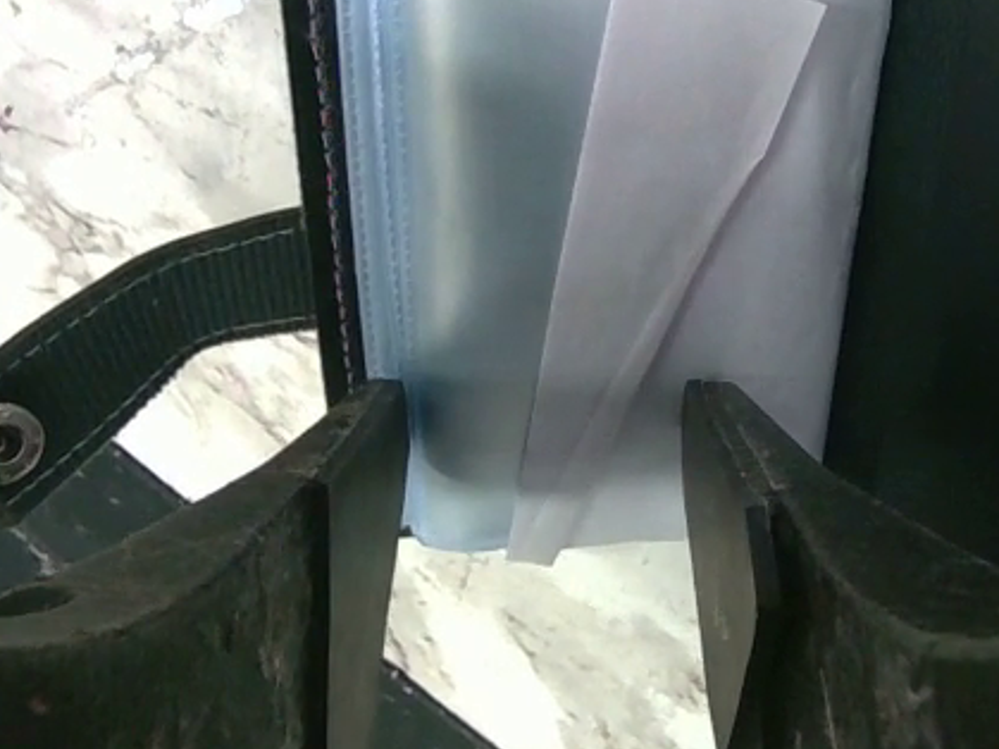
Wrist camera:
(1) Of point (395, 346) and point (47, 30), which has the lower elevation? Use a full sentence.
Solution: The one that's lower is point (47, 30).
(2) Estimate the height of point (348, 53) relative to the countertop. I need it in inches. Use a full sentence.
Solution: Relative to the countertop, the height of point (348, 53) is 2 in.
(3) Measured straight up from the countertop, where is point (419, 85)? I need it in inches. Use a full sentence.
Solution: Relative to the countertop, the height of point (419, 85) is 2 in.
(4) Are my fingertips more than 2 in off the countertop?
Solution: No
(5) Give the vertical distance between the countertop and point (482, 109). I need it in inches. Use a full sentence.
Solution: Relative to the countertop, the height of point (482, 109) is 2 in.
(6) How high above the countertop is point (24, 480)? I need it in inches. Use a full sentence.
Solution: Point (24, 480) is 3 in above the countertop.
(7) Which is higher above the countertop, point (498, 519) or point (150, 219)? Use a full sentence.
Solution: The one that's higher is point (498, 519).
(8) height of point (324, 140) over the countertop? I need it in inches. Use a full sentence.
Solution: Point (324, 140) is 2 in above the countertop.
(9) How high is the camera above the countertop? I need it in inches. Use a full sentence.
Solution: The lens's height over the countertop is 6 in.
